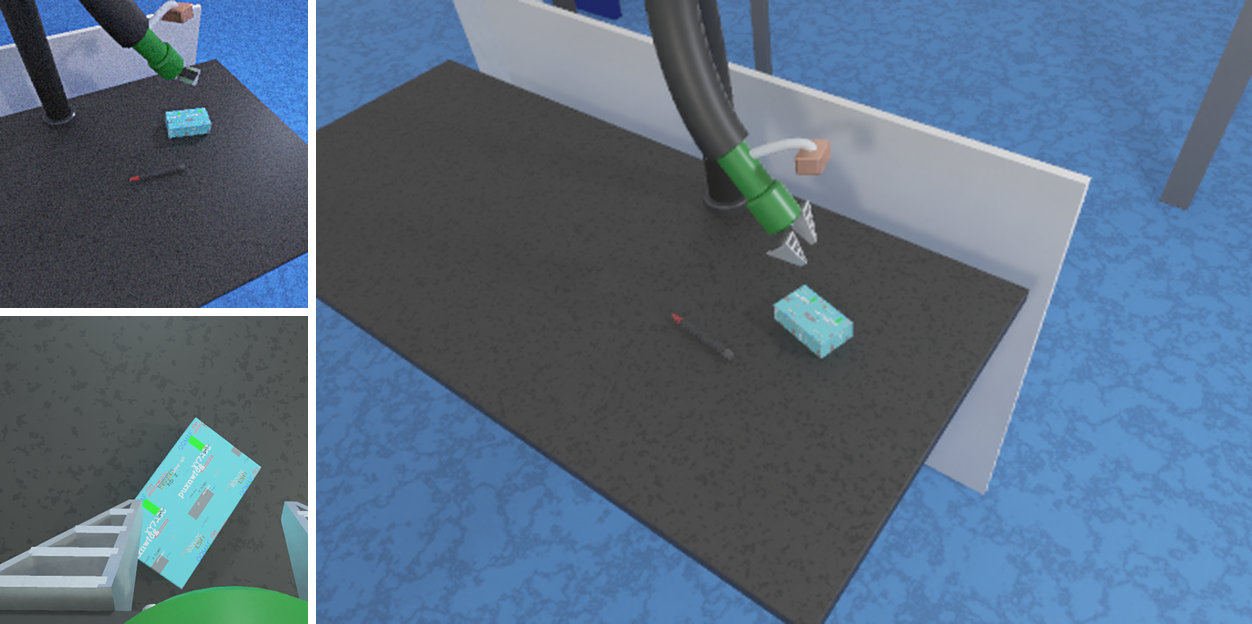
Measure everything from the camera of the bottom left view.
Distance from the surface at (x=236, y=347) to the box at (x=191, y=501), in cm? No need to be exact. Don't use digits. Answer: fifteen centimetres
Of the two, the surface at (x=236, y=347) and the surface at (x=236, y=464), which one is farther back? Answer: the surface at (x=236, y=347)
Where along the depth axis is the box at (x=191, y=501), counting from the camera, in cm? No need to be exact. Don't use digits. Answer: twenty-four centimetres
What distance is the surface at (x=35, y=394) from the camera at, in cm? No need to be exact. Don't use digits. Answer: twenty-seven centimetres
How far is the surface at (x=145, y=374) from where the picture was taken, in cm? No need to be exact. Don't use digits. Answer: twenty-eight centimetres
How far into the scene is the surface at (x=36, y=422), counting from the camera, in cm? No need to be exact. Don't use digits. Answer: twenty-seven centimetres
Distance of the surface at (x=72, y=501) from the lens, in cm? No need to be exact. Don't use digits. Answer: twenty-six centimetres
